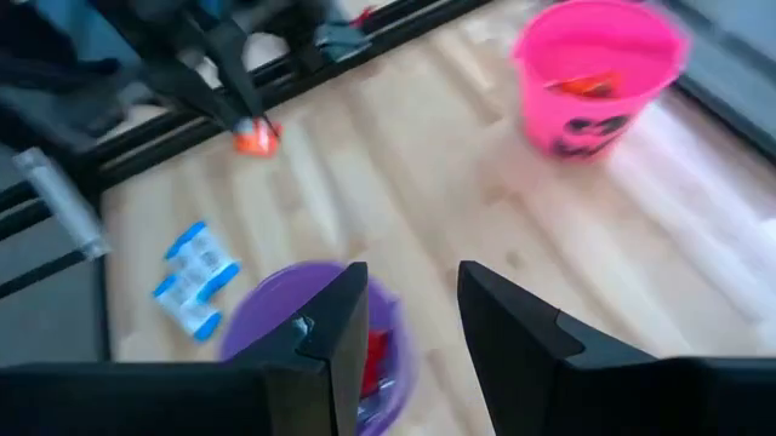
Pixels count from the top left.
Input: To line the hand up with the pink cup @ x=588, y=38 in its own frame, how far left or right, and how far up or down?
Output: right 211 mm / up 88 mm
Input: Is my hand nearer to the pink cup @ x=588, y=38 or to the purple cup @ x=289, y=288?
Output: purple cup
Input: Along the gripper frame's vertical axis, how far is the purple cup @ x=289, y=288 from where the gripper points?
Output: down 121 mm
